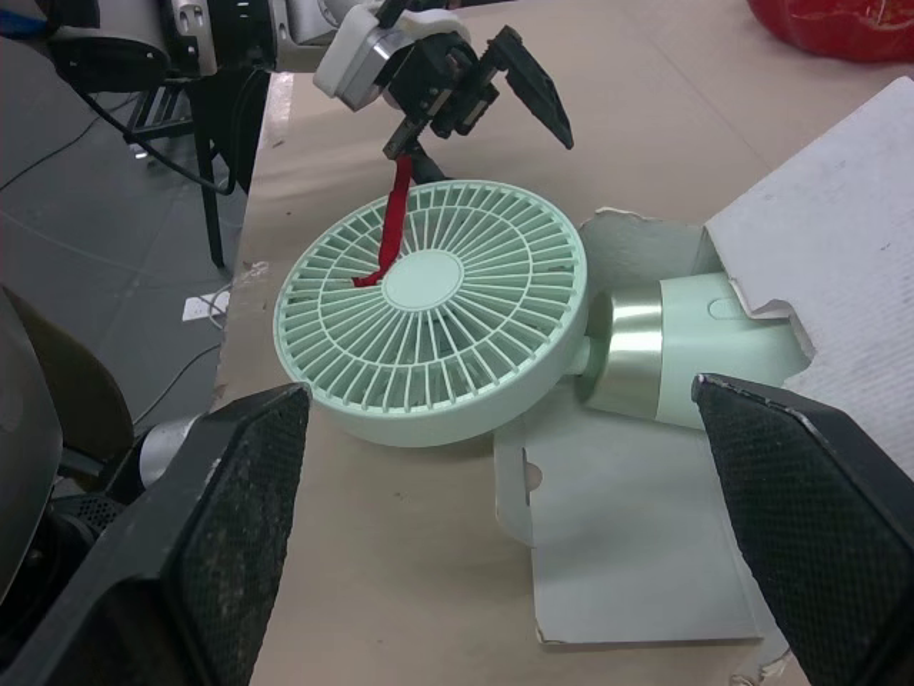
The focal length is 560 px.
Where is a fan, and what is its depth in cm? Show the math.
Pixel: (430, 356)
Edges: (275, 324), (732, 293)
Apparent size = √((732 - 275)² + (324 - 293)²) = 458 px
Real size ≈ 19.0 cm
Depth = focal length · real size / apparent size = 560 · 19.0 / 458 = 23.2 cm
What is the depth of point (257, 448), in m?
0.074
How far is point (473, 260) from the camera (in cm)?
24.9
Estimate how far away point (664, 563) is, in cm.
22.5
